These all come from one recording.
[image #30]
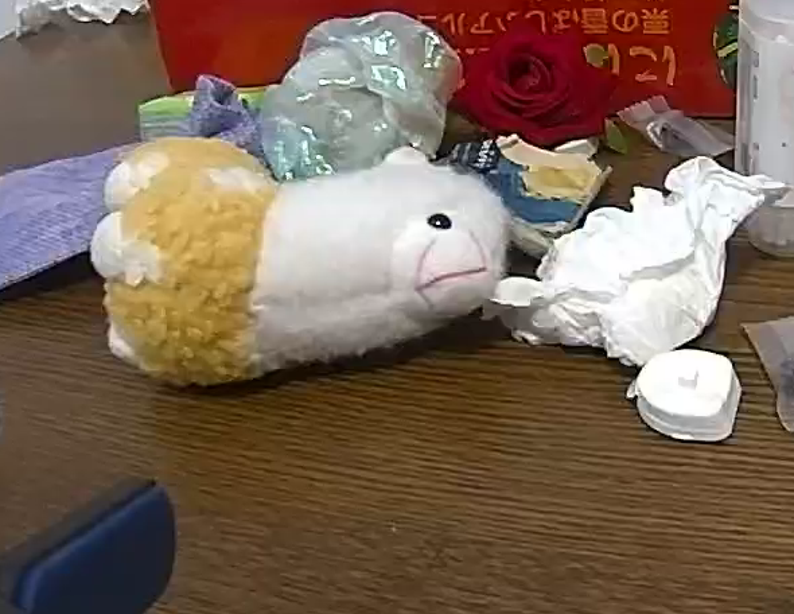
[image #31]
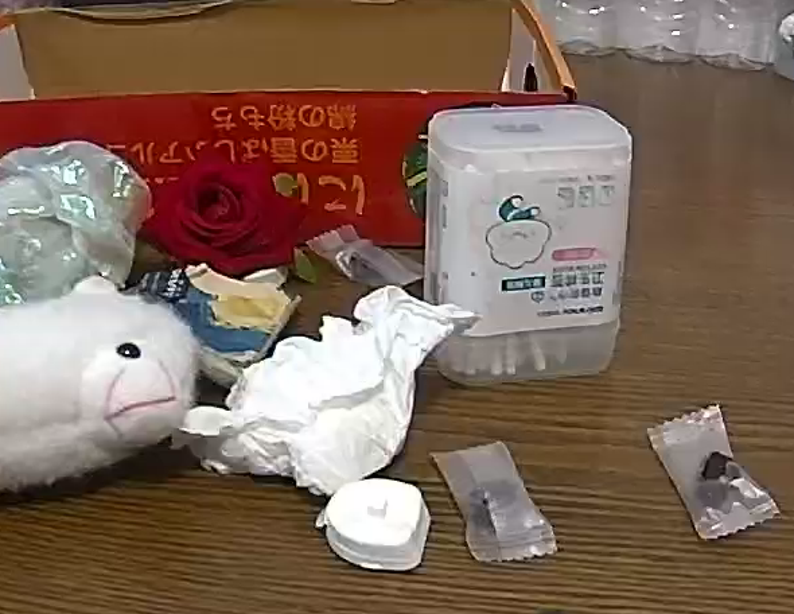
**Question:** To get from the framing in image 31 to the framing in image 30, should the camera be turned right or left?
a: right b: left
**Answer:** b

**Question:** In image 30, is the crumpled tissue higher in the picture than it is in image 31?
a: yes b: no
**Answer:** a

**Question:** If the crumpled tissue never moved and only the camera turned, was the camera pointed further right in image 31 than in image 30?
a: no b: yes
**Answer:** b

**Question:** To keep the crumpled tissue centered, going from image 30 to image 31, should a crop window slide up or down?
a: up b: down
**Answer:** b

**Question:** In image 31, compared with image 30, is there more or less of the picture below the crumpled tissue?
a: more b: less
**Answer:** b

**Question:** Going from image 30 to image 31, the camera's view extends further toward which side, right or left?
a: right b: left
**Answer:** a

